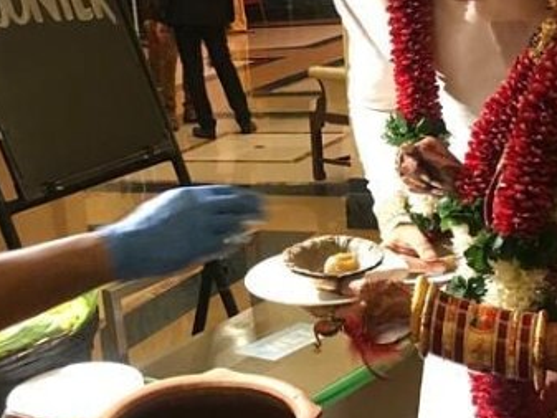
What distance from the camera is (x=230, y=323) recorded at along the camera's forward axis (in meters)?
2.07

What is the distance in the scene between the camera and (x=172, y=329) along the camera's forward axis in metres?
3.60

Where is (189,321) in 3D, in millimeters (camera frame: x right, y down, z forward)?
(-271, 342, 3809)

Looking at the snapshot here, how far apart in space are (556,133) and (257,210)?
365mm

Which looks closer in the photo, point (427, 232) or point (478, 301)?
point (478, 301)

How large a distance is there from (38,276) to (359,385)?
72 centimetres

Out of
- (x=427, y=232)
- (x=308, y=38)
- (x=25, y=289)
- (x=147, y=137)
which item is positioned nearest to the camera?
(x=25, y=289)

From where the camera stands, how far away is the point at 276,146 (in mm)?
8044

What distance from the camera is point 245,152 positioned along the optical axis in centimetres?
790

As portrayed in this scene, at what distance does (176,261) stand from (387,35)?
99 centimetres

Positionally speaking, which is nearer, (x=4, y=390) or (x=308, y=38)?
(x=4, y=390)

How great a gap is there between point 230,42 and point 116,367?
12225 millimetres

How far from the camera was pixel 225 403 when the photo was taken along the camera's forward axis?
4.23 feet

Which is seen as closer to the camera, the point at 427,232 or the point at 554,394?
the point at 554,394

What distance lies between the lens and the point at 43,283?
1.14 m

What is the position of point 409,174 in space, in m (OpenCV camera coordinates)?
(0.18, -0.05, 1.70)

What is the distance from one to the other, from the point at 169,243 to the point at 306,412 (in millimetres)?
211

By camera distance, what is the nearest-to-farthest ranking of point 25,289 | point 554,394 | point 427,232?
point 25,289, point 554,394, point 427,232

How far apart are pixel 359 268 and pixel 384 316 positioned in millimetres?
381

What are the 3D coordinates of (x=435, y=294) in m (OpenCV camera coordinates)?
(0.18, 0.10, 1.41)

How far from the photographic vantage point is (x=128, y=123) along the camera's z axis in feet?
10.7

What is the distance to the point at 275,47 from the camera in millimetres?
13205

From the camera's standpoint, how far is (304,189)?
660cm
